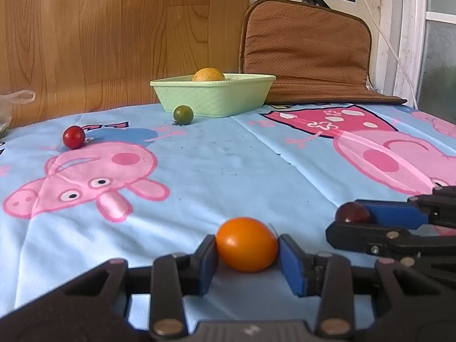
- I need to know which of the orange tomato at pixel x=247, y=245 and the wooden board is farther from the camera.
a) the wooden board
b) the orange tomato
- a) the wooden board
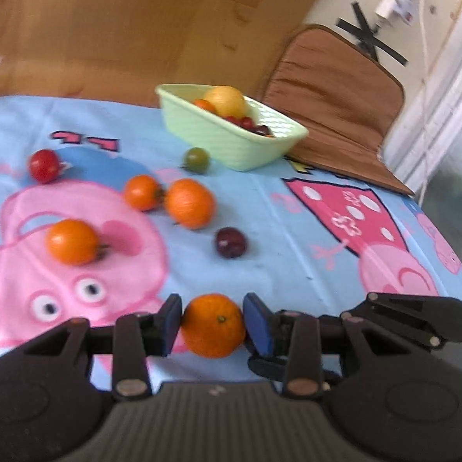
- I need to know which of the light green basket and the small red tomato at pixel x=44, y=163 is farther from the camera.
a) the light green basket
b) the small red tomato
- a) the light green basket
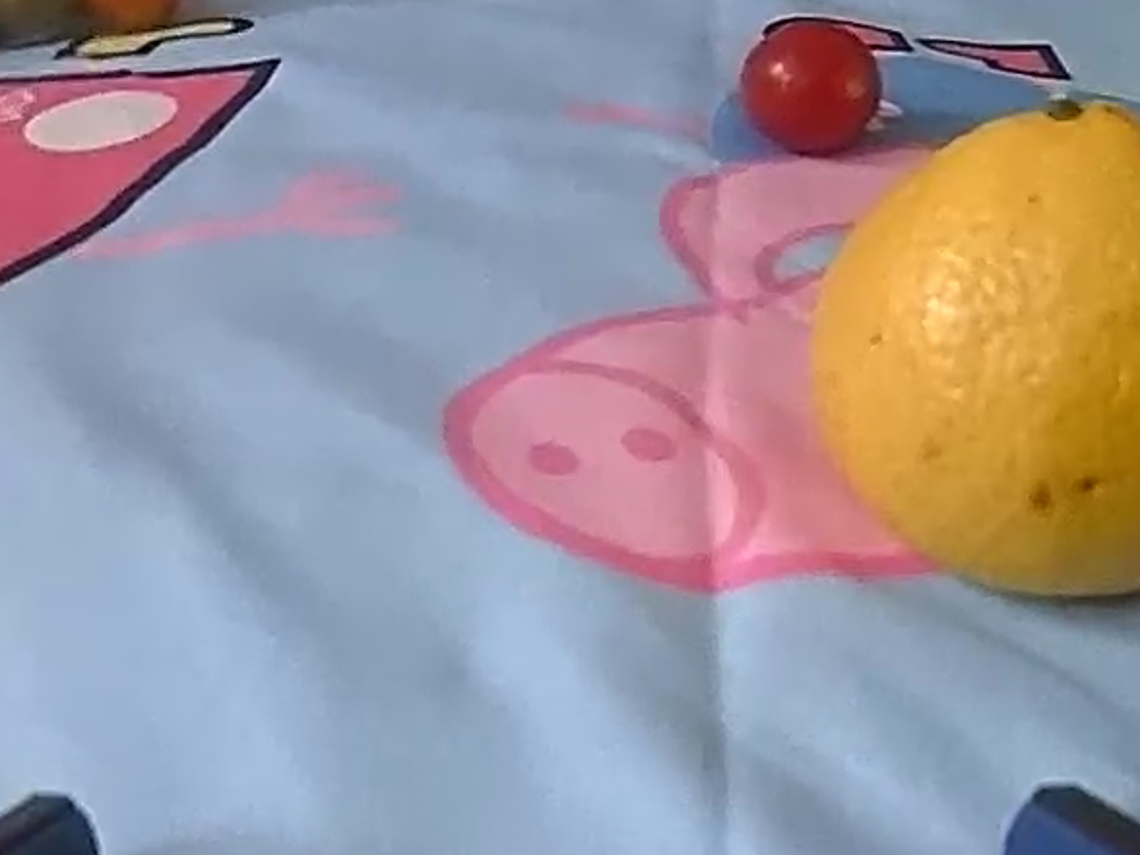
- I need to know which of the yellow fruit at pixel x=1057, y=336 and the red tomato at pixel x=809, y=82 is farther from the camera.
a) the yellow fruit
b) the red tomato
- b) the red tomato
